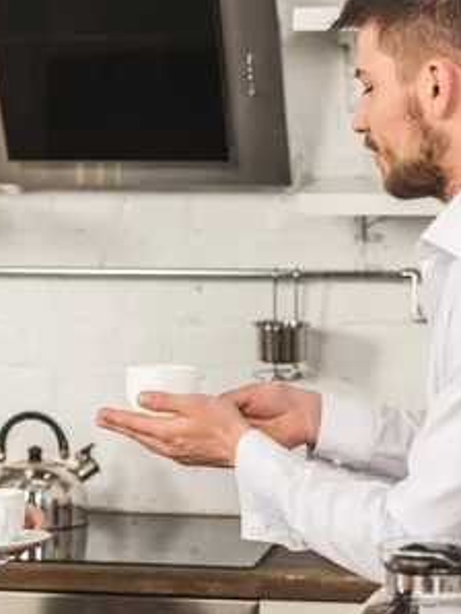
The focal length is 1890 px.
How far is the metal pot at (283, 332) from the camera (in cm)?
413.3
